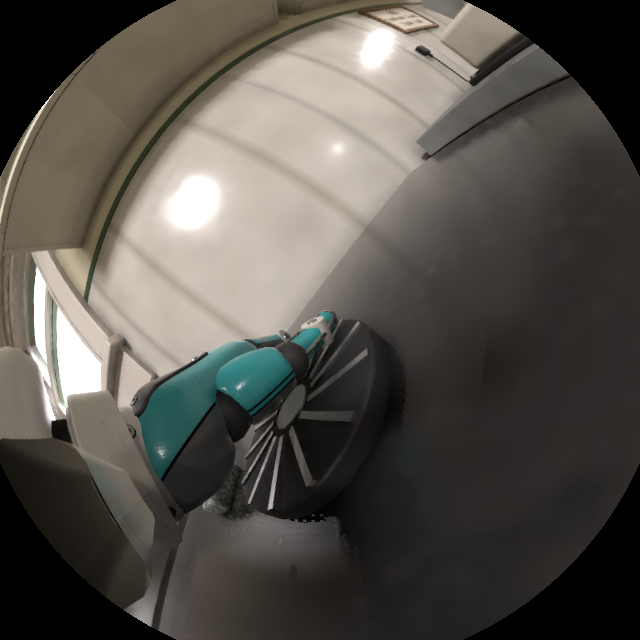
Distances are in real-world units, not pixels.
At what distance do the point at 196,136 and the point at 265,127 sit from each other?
15.1 cm

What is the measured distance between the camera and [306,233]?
345mm

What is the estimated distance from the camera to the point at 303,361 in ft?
0.230

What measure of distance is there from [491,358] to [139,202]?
0.564 m

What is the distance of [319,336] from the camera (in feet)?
0.276

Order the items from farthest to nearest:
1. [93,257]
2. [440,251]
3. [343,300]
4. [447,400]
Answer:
1. [93,257]
2. [343,300]
3. [440,251]
4. [447,400]

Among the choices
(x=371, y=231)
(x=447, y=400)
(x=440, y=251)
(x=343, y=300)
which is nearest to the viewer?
(x=447, y=400)

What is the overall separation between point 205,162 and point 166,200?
0.359 ft

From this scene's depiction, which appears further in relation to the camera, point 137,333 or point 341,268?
point 137,333

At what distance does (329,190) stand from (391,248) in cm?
26.2

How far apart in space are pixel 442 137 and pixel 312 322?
39.1 cm

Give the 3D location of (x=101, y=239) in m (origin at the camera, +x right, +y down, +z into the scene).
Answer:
(-0.536, -0.198, 0.289)

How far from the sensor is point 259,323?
0.381 metres

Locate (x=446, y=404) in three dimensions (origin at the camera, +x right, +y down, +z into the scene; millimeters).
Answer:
(28, 19, 38)

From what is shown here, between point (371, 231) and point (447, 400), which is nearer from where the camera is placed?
point (447, 400)

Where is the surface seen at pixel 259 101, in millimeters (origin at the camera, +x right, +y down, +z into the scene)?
(-125, -451, 254)

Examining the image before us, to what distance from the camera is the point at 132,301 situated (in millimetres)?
345

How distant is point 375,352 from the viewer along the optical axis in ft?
0.211

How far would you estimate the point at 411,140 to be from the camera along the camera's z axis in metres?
0.299

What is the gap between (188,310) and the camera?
363 mm

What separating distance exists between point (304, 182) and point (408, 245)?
11.69 inches

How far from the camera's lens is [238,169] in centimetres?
30.0

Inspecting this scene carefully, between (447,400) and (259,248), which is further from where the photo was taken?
(259,248)
